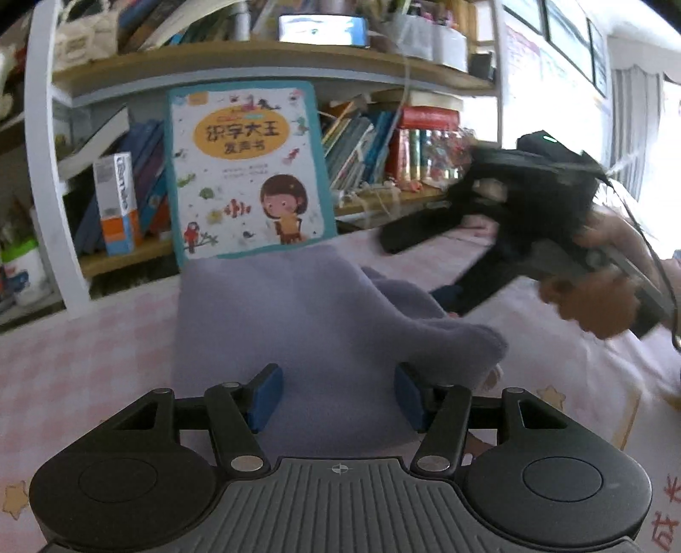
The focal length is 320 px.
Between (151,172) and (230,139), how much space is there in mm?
140

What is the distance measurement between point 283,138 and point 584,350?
48.5cm

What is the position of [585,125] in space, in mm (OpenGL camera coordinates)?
(1753, 1208, -1535)

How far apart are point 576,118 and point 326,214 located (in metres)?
2.118

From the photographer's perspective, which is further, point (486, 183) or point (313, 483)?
point (486, 183)

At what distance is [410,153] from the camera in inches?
25.94

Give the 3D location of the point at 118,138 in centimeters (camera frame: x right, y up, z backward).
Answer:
(-33.0, 23.0, -34.5)

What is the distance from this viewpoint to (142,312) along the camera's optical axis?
0.320 metres

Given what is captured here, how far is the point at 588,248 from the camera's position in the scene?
0.159 meters

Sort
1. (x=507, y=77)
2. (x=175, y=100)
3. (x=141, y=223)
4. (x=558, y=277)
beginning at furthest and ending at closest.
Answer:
1. (x=507, y=77)
2. (x=141, y=223)
3. (x=175, y=100)
4. (x=558, y=277)

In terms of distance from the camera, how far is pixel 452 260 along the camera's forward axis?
0.425 metres

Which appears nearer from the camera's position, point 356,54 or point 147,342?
point 147,342

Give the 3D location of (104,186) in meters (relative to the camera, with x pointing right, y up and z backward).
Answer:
(-0.327, 0.149, -0.332)

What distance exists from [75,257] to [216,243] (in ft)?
0.714

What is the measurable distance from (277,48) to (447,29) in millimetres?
376

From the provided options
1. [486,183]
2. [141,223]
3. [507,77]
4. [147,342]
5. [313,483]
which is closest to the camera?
[313,483]

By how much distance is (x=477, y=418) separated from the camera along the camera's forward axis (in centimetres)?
8.4

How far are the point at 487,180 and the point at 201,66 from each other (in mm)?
498

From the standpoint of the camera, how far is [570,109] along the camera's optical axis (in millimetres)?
1376

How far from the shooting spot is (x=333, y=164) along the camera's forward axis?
57.7cm

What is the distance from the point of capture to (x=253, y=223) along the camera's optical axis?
1.442 ft

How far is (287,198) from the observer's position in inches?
18.08

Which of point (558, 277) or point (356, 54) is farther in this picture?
point (356, 54)
